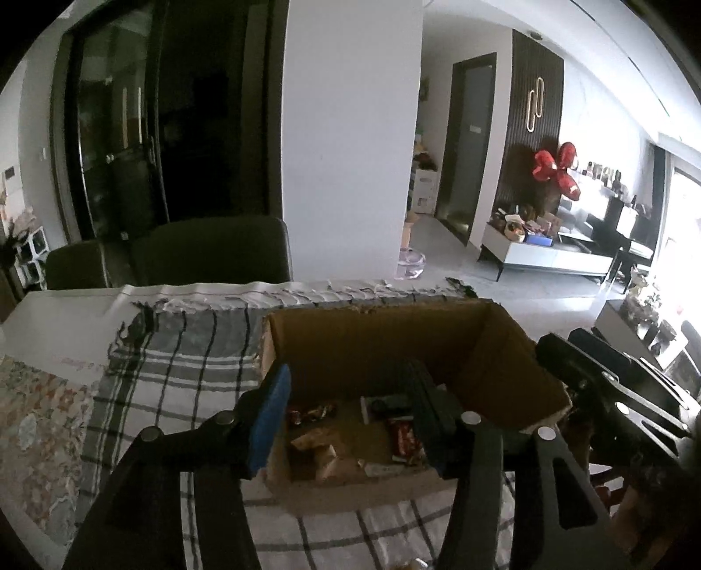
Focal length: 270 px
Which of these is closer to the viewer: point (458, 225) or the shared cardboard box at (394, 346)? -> the shared cardboard box at (394, 346)
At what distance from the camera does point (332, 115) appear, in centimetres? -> 97.6 cm from the camera.
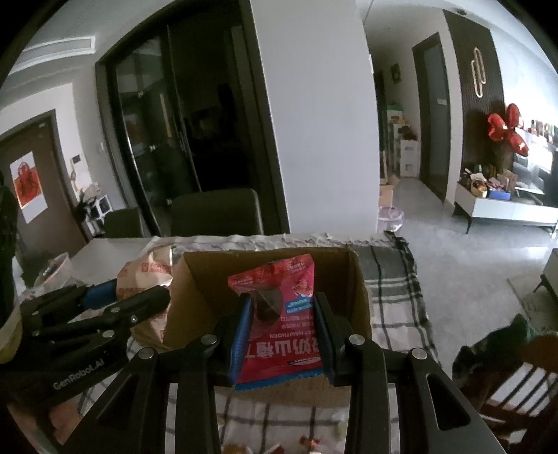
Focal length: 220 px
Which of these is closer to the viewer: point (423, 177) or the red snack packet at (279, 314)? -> the red snack packet at (279, 314)
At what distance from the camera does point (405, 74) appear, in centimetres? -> 228.5 cm from the camera.
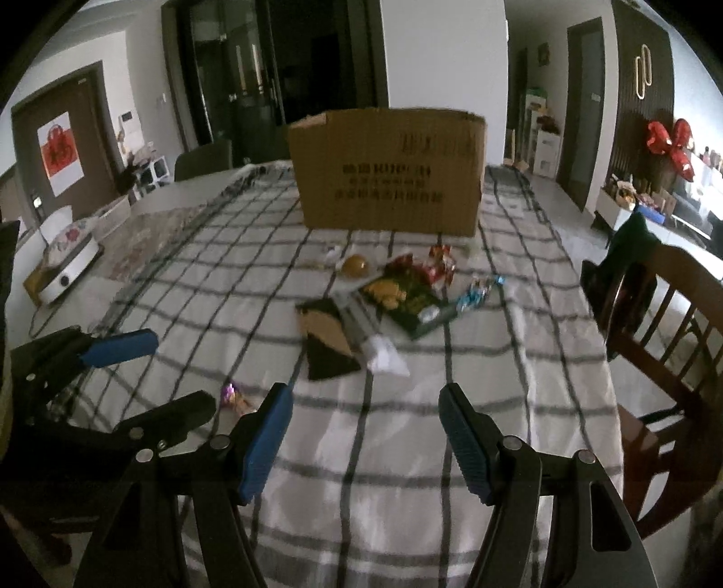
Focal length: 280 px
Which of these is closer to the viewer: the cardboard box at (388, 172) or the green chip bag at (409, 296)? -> the green chip bag
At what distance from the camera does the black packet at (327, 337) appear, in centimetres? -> 22.8 cm from the camera.
